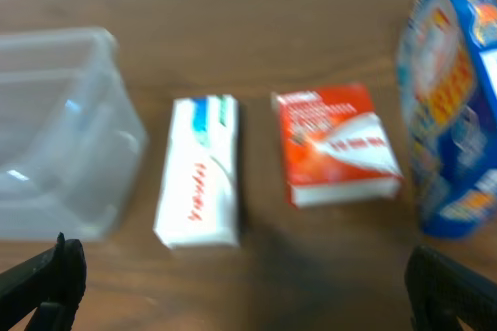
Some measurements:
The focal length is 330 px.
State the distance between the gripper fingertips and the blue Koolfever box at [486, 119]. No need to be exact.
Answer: About 5 in
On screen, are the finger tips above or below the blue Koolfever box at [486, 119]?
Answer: Below
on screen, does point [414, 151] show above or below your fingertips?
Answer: Above
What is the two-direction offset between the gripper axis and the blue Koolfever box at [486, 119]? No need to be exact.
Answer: 4 in right, 1 in up
